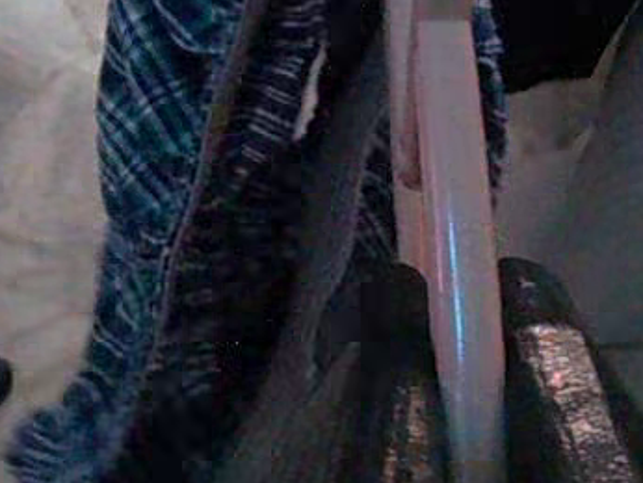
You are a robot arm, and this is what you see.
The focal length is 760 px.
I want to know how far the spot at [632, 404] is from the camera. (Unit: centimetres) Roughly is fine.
6 centimetres
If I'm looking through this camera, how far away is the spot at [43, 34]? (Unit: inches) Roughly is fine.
40 inches
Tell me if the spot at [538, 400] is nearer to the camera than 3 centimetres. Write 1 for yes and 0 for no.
0
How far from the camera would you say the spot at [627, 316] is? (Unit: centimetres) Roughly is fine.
48 centimetres
